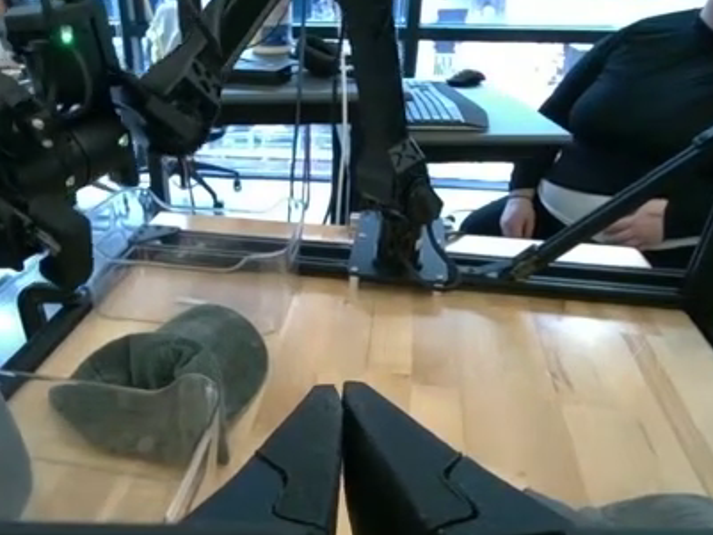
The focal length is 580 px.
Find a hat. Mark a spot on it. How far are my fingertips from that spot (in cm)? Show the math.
Where the fingertips would meet: pixel (335, 413), depth: about 11.0 cm
Hat: pixel (208, 343), depth: about 55.1 cm
Forward = object depth - fingertip depth = 55.1 - 11.0 = 44.1 cm
Right of the fingertips: about -8.0 cm
Down from the fingertips: about 1.1 cm
Total distance = sqrt(forward^2 + right^2 + down^2) = sqrt(44.1^2 + (-8.0)^2 + 1.1^2) = 44.8 cm
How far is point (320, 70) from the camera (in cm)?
117.5
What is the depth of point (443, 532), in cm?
5.7
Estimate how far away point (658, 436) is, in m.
0.52
